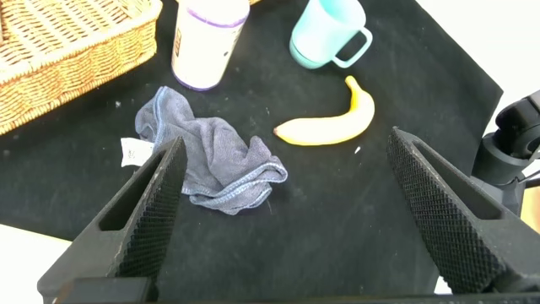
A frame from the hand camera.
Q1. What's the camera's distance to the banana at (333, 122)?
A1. Looks like 36.1 cm.

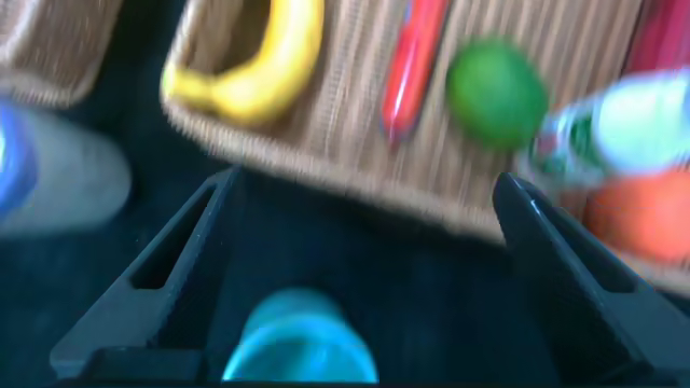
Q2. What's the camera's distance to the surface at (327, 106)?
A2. Looks like 27.3 cm.

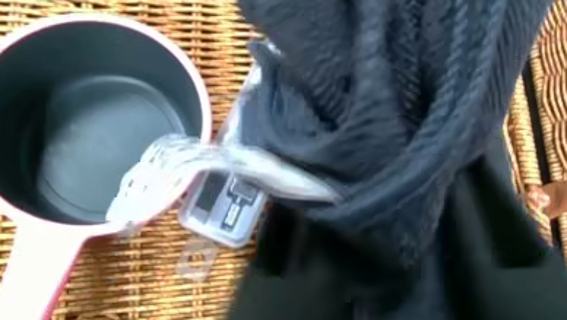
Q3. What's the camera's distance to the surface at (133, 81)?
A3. Looks like 24.8 cm.

